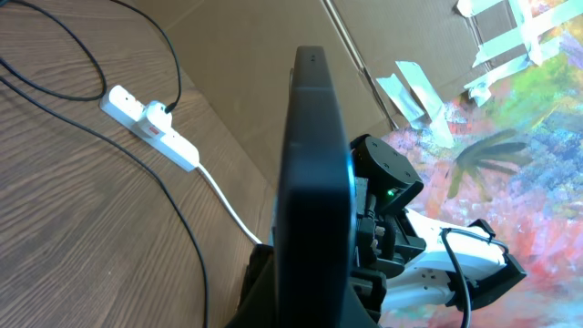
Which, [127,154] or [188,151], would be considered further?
[188,151]

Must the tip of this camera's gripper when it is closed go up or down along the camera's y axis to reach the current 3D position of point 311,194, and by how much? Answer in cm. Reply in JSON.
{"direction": "up", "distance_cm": 2.9}

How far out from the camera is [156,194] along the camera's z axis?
19.59 inches

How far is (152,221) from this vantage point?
0.461m

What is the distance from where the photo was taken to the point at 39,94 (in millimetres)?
397

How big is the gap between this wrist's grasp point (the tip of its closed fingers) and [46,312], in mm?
321

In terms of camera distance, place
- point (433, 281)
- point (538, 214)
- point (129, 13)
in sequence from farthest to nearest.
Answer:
point (538, 214) > point (129, 13) > point (433, 281)

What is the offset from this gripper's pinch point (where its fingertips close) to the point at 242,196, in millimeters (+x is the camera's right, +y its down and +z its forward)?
(-130, 50, 688)

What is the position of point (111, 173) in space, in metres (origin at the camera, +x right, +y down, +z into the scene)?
(-0.268, 0.014, 0.436)

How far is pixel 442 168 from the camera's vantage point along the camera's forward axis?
3.284 ft

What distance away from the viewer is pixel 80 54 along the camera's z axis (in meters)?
0.506

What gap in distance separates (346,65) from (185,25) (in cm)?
46.4

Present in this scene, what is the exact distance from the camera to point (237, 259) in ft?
2.009

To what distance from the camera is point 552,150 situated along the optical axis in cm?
97.1

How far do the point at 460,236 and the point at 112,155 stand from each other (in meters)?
0.511

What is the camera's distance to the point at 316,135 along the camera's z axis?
0.063 meters

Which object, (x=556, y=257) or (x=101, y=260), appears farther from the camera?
(x=556, y=257)

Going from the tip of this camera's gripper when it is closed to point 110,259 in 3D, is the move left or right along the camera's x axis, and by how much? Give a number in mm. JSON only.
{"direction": "left", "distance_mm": 227}

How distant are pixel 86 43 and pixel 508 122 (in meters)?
1.137

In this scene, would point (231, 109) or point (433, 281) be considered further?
point (231, 109)

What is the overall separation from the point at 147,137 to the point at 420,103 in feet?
2.491

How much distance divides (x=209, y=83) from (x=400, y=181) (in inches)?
29.95

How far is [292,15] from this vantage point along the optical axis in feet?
2.614

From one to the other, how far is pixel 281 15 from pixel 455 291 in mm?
744

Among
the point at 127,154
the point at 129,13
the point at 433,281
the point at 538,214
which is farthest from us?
the point at 538,214

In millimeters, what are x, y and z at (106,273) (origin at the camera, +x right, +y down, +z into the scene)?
(-224, 132, 353)

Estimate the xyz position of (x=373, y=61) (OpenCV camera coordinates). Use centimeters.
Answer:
(23.2, -29.5, 84.7)
